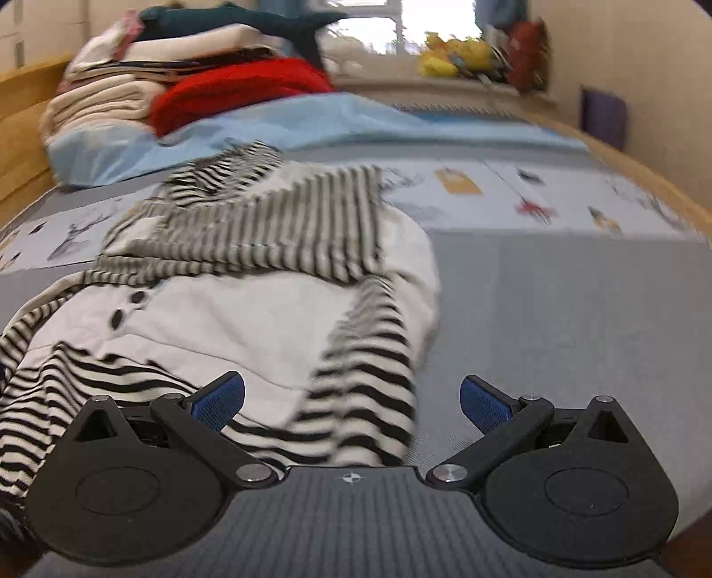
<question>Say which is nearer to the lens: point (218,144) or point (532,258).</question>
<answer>Point (532,258).</answer>
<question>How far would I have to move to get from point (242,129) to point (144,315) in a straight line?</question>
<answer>0.719 metres.</answer>
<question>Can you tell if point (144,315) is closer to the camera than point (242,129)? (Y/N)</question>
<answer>Y.</answer>
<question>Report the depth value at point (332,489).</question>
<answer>0.053 metres.</answer>
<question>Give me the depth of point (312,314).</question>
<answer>0.276 metres.</answer>
